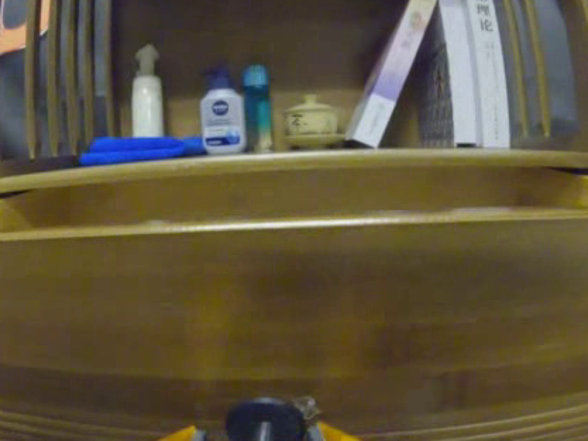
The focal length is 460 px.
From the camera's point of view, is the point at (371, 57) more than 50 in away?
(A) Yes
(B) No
B
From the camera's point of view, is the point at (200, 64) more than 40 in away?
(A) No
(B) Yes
A
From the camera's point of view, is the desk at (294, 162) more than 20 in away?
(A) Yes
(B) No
B
